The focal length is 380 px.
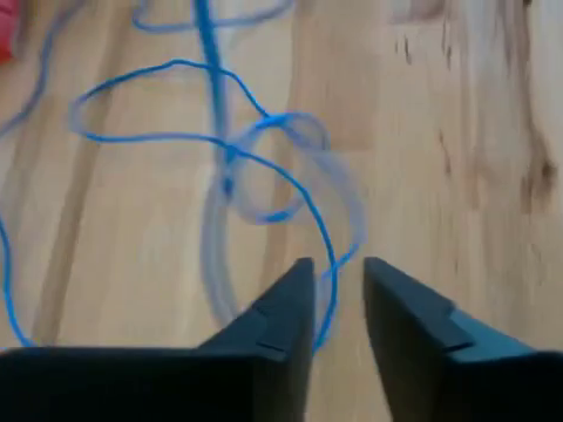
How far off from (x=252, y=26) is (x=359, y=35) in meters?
0.068

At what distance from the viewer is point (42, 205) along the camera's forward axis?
0.229 meters

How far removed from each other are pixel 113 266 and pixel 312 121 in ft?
0.449

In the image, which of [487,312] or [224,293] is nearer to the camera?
[487,312]

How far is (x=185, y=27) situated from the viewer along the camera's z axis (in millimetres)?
250

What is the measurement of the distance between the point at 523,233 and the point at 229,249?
0.482 ft

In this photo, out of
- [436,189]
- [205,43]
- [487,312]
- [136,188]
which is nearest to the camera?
[487,312]

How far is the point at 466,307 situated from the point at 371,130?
4.03 inches

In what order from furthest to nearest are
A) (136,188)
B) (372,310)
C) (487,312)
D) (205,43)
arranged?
(205,43) > (136,188) > (487,312) > (372,310)

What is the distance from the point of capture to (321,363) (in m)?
0.179

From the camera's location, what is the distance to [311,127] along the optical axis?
213 millimetres

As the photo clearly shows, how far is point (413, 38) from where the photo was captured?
0.219 meters

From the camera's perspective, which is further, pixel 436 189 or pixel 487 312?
pixel 436 189

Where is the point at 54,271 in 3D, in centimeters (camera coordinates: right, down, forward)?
(-12.8, 3.4, 21.7)

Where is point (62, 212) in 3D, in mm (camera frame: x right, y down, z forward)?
(-127, 1, 225)

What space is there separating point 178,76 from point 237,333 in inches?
8.33

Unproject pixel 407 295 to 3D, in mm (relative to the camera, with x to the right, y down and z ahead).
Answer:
(26, 18, 77)

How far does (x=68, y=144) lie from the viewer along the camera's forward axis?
0.782 ft

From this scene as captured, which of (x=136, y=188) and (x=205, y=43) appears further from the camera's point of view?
(x=205, y=43)

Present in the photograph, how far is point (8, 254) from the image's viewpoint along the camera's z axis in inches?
8.84

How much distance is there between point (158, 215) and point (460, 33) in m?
0.201

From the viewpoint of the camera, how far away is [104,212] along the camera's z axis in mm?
220

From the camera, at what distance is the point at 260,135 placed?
0.217 metres
